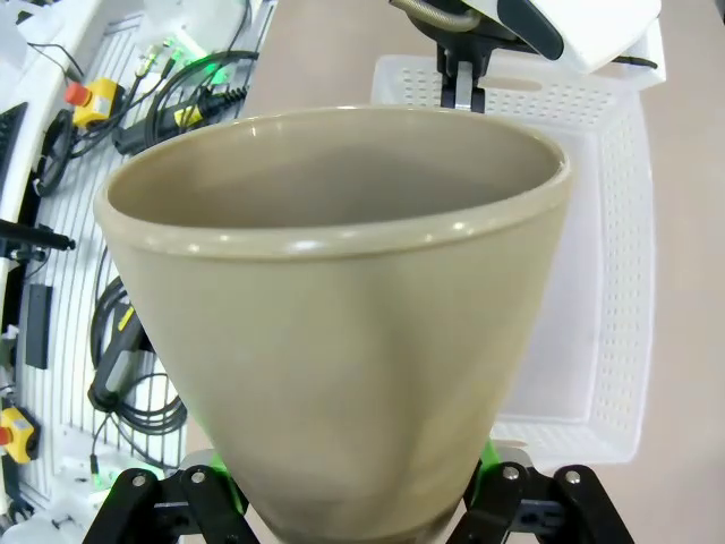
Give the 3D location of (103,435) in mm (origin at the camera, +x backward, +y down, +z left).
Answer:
(-524, 234, 409)

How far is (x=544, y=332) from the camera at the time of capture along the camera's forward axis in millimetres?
312

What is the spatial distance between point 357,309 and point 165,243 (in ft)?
0.080

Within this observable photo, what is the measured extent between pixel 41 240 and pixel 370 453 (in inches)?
22.69

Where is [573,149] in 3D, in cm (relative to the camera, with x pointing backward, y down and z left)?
(-32.4, -12.4, -18.9)

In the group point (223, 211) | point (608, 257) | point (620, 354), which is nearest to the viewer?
point (223, 211)

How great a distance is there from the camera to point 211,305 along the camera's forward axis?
48mm

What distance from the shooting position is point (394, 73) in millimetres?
284

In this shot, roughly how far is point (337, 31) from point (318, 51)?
0.107 feet

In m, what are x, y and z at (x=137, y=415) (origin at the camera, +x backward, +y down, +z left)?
(-0.519, 0.189, 0.333)

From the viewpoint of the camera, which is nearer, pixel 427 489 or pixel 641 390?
pixel 427 489

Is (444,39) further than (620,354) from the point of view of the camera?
No

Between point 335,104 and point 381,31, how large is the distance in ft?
0.335

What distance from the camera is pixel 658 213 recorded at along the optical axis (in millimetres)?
304

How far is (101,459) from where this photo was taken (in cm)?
49.4

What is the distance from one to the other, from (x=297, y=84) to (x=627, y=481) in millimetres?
490

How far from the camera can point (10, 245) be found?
0.535m

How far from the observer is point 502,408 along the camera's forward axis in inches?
12.26

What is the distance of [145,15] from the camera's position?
18.39 inches

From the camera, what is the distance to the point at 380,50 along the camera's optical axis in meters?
0.368

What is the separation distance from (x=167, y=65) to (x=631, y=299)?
0.677 meters

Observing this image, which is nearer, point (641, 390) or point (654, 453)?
point (641, 390)

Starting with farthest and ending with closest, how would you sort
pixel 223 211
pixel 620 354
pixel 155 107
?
pixel 155 107
pixel 620 354
pixel 223 211
